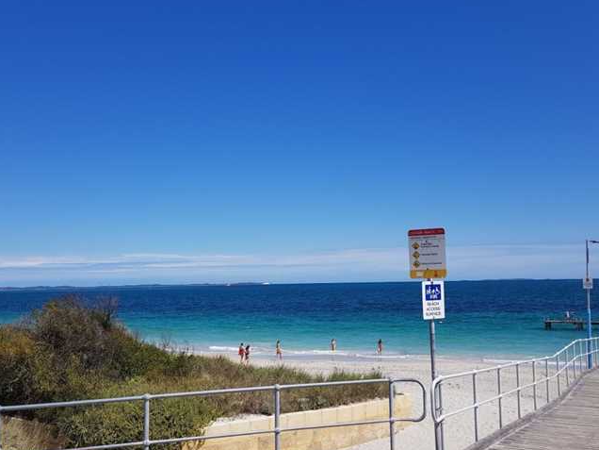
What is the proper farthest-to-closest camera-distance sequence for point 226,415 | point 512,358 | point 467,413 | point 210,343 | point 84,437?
point 210,343 > point 512,358 > point 467,413 > point 226,415 > point 84,437

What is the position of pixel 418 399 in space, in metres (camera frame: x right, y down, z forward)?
(3.77, 5.52, 20.71)

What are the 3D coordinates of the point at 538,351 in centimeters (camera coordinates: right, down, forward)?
(1650, 873, 4524)

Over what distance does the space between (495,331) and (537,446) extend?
54.8 m

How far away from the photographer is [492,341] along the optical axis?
5205 cm

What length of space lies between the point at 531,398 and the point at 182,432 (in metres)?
15.3

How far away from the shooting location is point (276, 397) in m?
6.83

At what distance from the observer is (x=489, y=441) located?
8644 mm

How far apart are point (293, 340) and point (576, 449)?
49120 millimetres

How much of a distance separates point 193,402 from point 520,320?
6928 cm

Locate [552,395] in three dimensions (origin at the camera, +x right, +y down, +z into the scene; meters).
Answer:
(8.61, 5.81, 22.26)

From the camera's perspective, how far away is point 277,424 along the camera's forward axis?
265 inches

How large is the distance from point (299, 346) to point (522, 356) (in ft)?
57.0

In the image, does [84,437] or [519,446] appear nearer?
[519,446]

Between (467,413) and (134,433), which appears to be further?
(467,413)

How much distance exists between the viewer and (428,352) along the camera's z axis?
45.7 metres

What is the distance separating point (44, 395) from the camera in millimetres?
11960

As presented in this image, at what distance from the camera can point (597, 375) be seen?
18295mm

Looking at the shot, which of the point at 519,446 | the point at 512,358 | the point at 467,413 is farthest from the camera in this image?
the point at 512,358

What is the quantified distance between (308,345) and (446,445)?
3815cm

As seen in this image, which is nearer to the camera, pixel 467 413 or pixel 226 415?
pixel 226 415

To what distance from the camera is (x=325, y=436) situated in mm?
12792

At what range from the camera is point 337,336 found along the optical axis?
59.1 m
